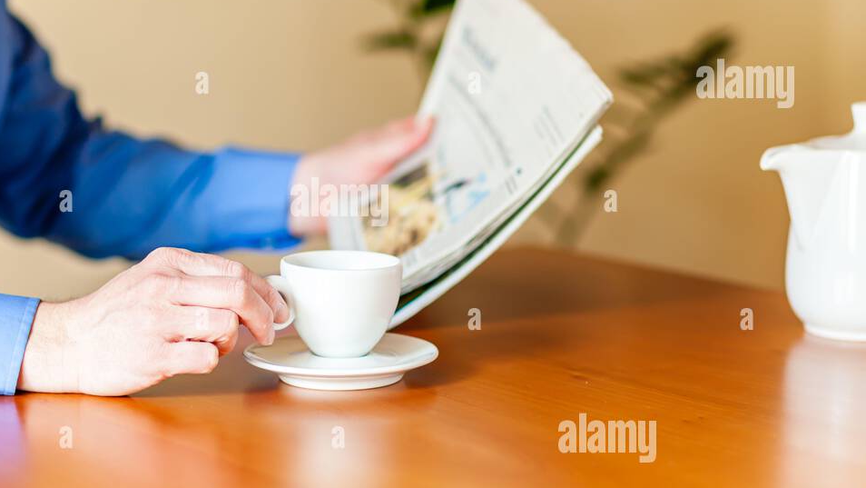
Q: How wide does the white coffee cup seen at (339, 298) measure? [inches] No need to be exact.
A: Somewhere near 3 inches.
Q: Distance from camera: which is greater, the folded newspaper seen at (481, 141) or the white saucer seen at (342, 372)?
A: The folded newspaper.
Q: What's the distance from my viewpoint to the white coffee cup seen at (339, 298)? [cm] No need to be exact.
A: Close to 118 centimeters.
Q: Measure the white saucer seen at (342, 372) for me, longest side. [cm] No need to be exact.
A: Estimated 13 centimeters.
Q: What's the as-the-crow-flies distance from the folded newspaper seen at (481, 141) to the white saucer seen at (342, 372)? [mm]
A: approx 321 millimeters
